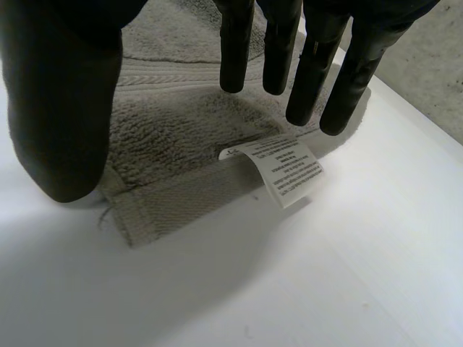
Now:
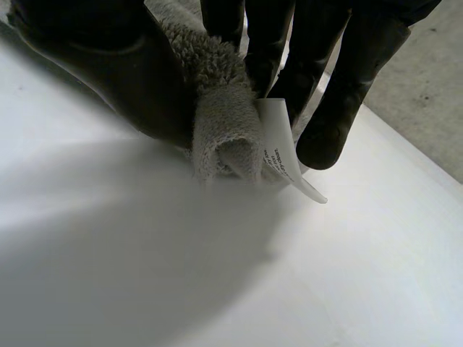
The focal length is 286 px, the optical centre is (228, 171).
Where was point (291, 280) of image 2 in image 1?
[325, 250]
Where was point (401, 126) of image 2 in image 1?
[434, 112]
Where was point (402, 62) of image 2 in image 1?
[438, 45]
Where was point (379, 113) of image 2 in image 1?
[410, 99]
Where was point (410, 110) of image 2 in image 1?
[444, 96]
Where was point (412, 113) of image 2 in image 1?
[446, 99]
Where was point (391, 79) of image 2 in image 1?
[424, 63]
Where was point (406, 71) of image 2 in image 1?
[441, 55]
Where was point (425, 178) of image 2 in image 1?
[458, 165]
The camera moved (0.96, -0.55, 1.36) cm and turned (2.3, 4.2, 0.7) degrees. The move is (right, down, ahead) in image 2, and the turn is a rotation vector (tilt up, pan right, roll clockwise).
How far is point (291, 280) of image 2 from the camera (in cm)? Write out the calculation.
Match in image 1: (325, 250)
Lens distortion: small
Without the rotation = (325, 250) rotated by (-2.3, -4.2, -0.7) degrees = (304, 260)
Shift in y = 260 − 280 = -20 px
Pixels from centre = 260 − 171 = 89 px
Depth = (focal length × move down − pixels from centre × move ahead) / shift = (286 × (-0.55) − 89 × 1.36) / (-20) = (-157.3 − 121.04) / (-20) = -278.34 / (-20) = 13.9 cm
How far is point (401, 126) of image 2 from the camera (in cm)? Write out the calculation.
Match in image 1: (434, 112)
Lens distortion: small
Without the rotation = (434, 112) rotated by (-2.3, -4.2, -0.7) degrees = (402, 124)
Shift in y = 124 − 126 = -2 px, too small to triangulate
Depth ≈ 56.1 cm
